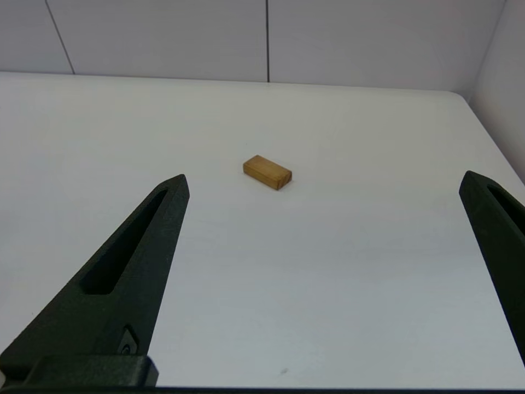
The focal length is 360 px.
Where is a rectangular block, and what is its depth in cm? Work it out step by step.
Position in the image: (261, 168)
Edge pixels: (246, 161), (287, 182)
Size in pixels = √((287 − 246)² + (182 − 161)²) = 46 px
Real size ≈ 6.0 cm
Distance = focal length × real size / size in pixels = 360 × 6.0 / 46 = 47.0 cm
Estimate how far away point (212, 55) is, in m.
0.635
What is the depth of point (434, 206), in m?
0.424
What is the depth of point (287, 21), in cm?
58.3
